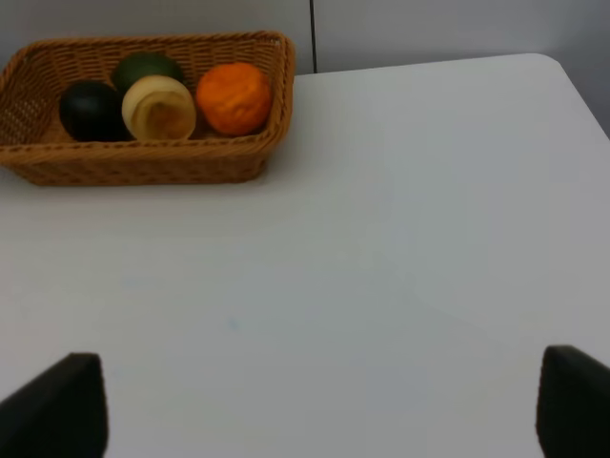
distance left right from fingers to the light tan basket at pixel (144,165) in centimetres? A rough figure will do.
It comes to 15 cm left.

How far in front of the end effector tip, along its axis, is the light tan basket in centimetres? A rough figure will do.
Close to 40 cm.

